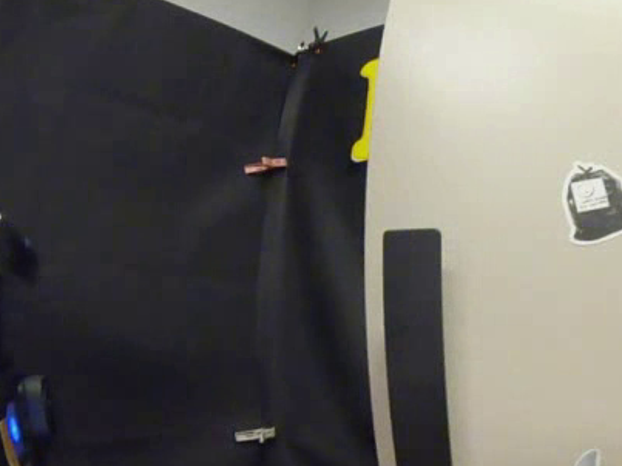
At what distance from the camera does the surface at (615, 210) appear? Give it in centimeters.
That's 30 centimeters.

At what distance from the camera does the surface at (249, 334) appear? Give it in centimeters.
That's 126 centimeters.

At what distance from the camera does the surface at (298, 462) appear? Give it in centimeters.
That's 117 centimeters.

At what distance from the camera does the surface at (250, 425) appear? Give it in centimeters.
That's 118 centimeters.

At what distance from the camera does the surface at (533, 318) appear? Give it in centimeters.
That's 33 centimeters.

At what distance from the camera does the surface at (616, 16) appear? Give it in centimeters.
That's 33 centimeters.

